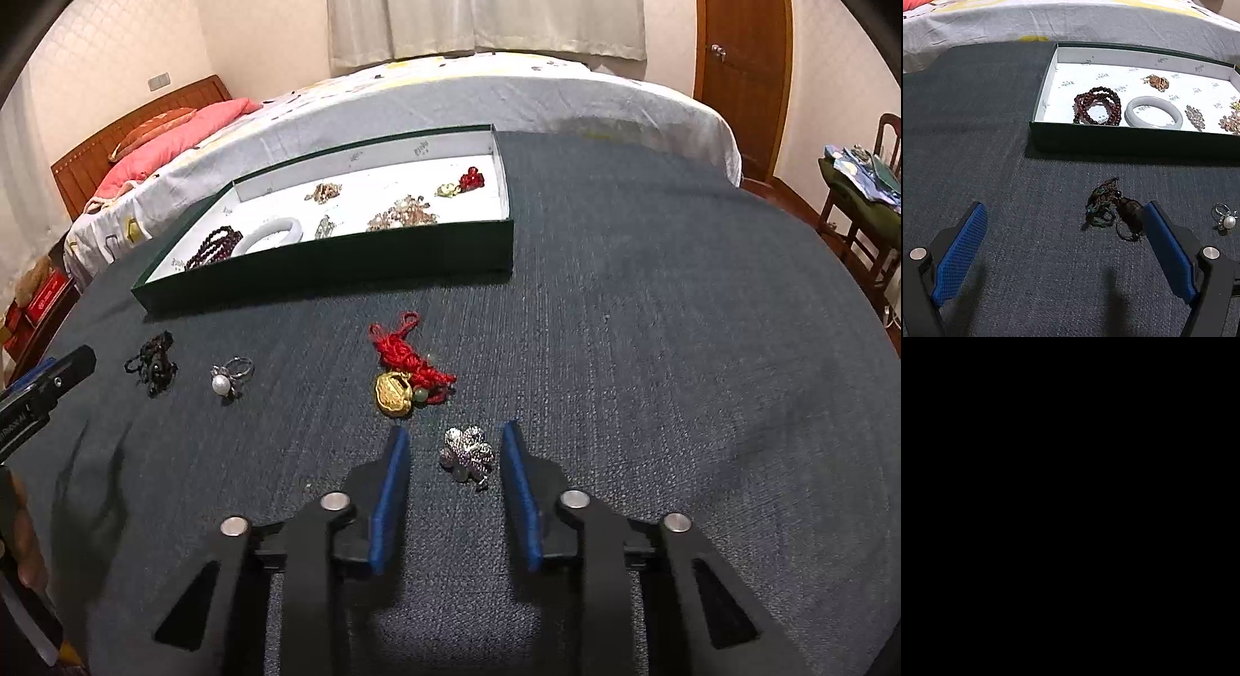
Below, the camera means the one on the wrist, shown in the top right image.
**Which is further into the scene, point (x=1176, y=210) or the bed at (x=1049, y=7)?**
The bed at (x=1049, y=7).

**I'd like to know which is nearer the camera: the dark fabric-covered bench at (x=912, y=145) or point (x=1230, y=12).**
The dark fabric-covered bench at (x=912, y=145).

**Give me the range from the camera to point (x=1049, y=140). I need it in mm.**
214 mm.

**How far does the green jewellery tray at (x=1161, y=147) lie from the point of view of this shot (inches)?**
8.3 in.

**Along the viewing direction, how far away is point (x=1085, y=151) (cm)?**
22.0 cm.

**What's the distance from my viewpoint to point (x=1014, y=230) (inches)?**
6.8 in.

